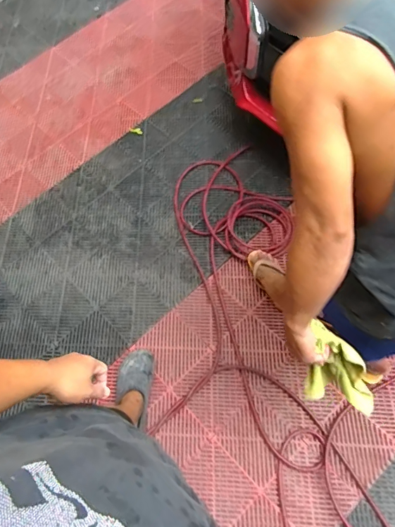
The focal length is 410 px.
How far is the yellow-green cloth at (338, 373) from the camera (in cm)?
83.2
